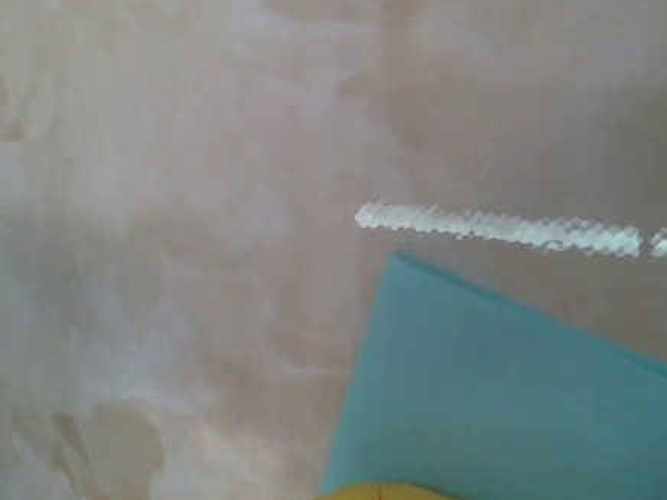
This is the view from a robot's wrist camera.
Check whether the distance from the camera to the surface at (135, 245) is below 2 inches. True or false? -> False.
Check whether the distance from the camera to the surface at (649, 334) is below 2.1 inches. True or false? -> False.
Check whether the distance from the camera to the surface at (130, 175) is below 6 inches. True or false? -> True.
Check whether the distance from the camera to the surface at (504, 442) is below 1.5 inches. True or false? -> False.
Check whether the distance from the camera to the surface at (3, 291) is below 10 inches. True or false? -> True.
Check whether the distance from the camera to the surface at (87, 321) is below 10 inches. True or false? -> True.
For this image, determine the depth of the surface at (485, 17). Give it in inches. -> 3.1
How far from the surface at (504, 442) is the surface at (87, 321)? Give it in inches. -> 3.8
